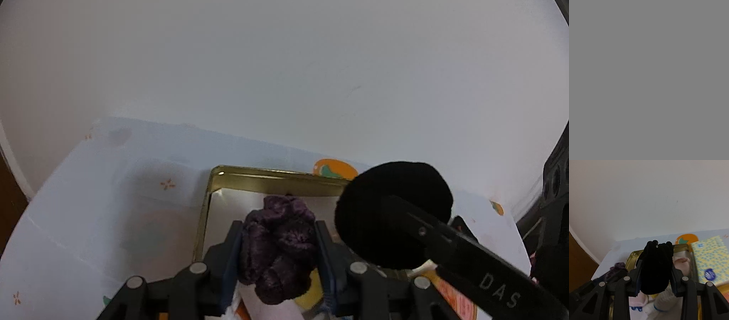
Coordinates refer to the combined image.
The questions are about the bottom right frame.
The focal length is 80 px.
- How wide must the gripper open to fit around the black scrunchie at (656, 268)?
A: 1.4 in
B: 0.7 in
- A: 1.4 in
